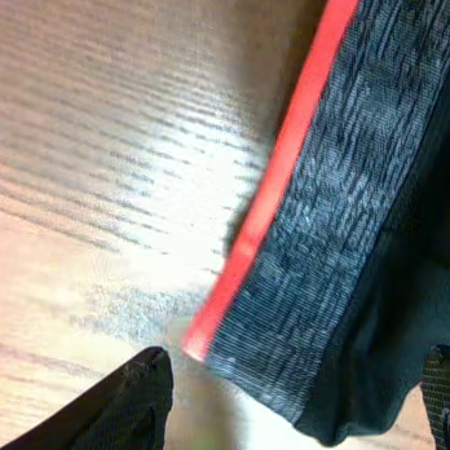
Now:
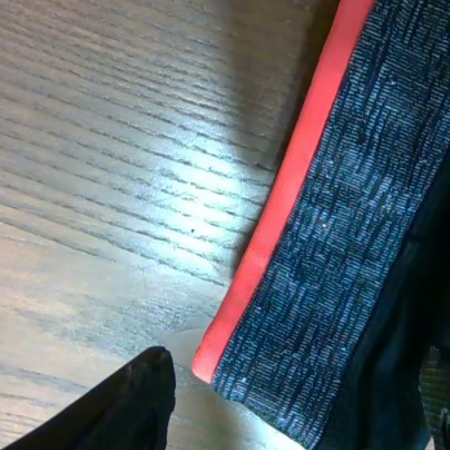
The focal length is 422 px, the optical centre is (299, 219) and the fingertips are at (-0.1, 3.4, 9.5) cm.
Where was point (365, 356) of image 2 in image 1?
[343, 337]
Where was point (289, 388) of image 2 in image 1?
[273, 367]
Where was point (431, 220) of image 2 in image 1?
[403, 214]
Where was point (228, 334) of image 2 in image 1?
[218, 317]
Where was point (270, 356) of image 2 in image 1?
[257, 337]
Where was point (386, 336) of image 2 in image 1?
[362, 319]
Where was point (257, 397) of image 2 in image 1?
[244, 375]
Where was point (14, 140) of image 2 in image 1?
[31, 142]
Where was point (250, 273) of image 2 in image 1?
[239, 262]
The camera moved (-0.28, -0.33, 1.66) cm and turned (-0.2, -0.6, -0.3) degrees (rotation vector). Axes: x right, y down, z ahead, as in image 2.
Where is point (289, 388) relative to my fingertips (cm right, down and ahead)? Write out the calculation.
In image 1: (273, 367)
Lens distortion: small
Without the rotation = (273, 367) rotated by (0.2, 0.6, 0.3) degrees = (277, 365)
Disparity in y = 365 − 388 = -23 px
Pixels from centre = 365 − 219 = 146 px
Depth = (focal length × move down − pixels from centre × move ahead) / disparity = (422 × (-0.33) − 146 × 1.66) / (-23) = (-139.26 − 242.36) / (-23) = -381.62 / (-23) = 16.6 cm
Right of the camera = (x − centre x) × depth / focal length = (289 − 299) × 16.6 / 422 = -0.4 cm
Down from the camera = (y − centre y) × depth / focal length = (388 − 219) × 16.6 / 422 = 6.6 cm
Offset = (right, down, depth) − fingertips = (-0.4, 6.6, 16.6) − (-0.1, 3.4, 9.5) = (-0.3, 3.2, 7.1) cm
Between the fingers? no
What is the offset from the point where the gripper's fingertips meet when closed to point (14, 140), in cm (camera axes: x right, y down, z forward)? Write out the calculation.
In image 1: (31, 142)
Lens distortion: small
Without the rotation = (31, 142) rotated by (0.2, 0.6, 0.3) degrees = (37, 140)
Disparity in x = 37 − 14 = 23 px
Pixels from centre = 37 − 299 = -262 px
Depth = (focal length × move right − pixels from centre × move ahead) / disparity = (422 × (-0.28) − (-262) × 1.66) / 23 = (-118.16 − (-434.92)) / 23 = 316.76 / 23 = 13.8 cm
Right of the camera = (x − centre x) × depth / focal length = (14 − 299) × 13.8 / 422 = -9.3 cm
Down from the camera = (y − centre y) × depth / focal length = (140 − 219) × 13.8 / 422 = -2.6 cm
Offset = (right, down, depth) − fingertips = (-9.3, -2.6, 13.8) − (-0.1, 3.4, 9.5) = (-9.2, -6.0, 4.3) cm
Between the fingers? no
